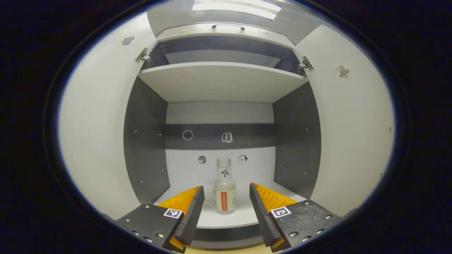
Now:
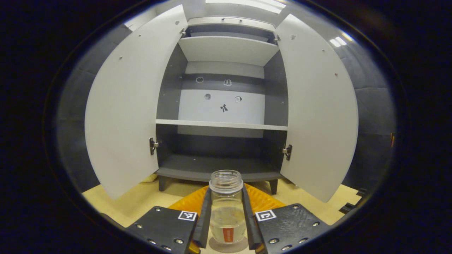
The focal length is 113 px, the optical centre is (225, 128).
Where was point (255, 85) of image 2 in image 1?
[263, 135]
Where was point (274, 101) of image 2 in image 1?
[289, 163]
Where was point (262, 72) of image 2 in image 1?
[271, 112]
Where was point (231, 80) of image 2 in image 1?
[231, 134]
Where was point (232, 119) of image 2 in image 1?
[237, 183]
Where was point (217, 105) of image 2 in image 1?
[216, 171]
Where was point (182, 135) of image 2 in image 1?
hidden
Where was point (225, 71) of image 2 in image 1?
[222, 119]
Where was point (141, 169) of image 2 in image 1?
out of view
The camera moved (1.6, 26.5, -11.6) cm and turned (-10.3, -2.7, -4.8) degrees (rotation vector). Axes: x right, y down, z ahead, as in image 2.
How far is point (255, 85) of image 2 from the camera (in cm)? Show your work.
Same point in image 1: (263, 135)
Lens distortion: too large to triangulate
Estimated depth ≈ 62.8 cm
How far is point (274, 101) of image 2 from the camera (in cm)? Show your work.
Same point in image 1: (289, 163)
Lens distortion: too large to triangulate
Estimated depth ≈ 50.7 cm
